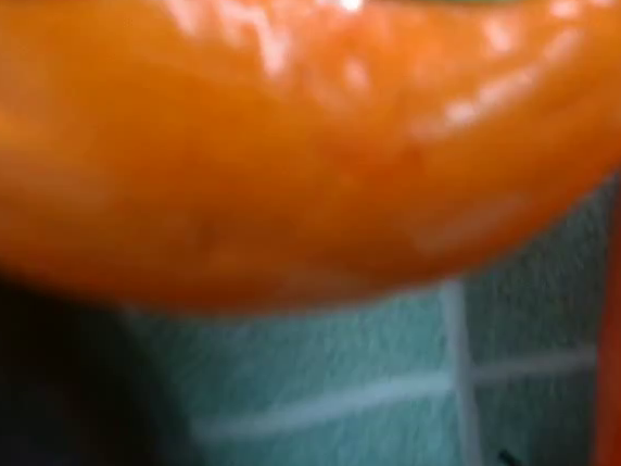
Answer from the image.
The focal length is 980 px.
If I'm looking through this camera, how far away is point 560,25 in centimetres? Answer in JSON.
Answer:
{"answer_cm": 6.6}
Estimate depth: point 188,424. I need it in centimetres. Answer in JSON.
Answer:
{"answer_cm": 12.0}
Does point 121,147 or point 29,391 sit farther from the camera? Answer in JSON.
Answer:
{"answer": "point 29,391"}
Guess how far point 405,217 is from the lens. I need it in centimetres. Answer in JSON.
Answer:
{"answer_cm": 6.9}
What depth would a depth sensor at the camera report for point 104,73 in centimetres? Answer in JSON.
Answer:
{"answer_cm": 6.4}
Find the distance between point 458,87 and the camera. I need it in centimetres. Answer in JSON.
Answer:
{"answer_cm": 6.5}
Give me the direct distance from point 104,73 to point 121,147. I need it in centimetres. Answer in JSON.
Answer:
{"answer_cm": 0.5}
